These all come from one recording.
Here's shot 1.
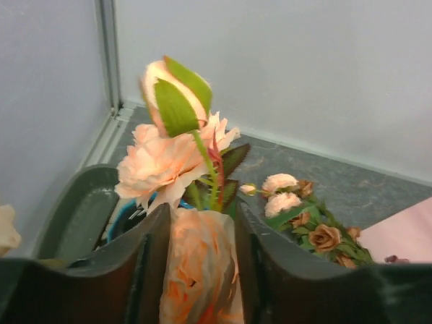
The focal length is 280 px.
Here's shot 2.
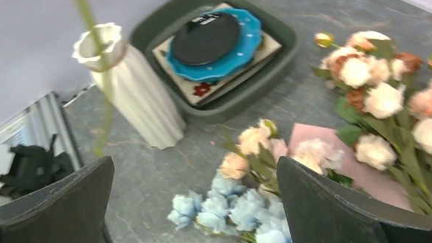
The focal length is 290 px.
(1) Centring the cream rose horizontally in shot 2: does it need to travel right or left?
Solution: Left.
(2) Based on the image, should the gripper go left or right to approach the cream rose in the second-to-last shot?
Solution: Right.
